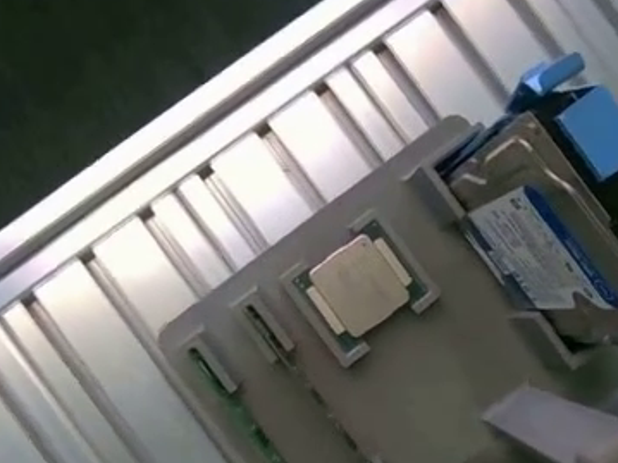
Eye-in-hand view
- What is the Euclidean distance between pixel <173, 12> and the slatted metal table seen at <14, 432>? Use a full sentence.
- The direct distance between pixel <173, 12> and the slatted metal table seen at <14, 432> works out to 1.052 m.
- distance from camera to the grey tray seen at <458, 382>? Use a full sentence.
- The camera sees the grey tray seen at <458, 382> at a depth of 0.362 m.
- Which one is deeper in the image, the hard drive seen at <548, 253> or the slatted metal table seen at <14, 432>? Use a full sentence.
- Out of the slatted metal table seen at <14, 432> and the hard drive seen at <548, 253>, the one further from the camera is the slatted metal table.
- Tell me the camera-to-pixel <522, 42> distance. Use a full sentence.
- The z-distance from the camera to pixel <522, 42> is 0.393 m.
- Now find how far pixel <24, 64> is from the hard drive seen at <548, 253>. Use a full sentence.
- The Euclidean distance from the hard drive seen at <548, 253> to pixel <24, 64> measures 1.194 m.
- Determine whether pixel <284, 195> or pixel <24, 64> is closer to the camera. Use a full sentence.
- Between pixel <24, 64> and pixel <284, 195>, the nearer to the camera turns out to be pixel <284, 195>.
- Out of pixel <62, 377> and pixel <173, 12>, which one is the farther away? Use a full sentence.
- Depth comparison of pixel <62, 377> and pixel <173, 12>: the farther is pixel <173, 12>.
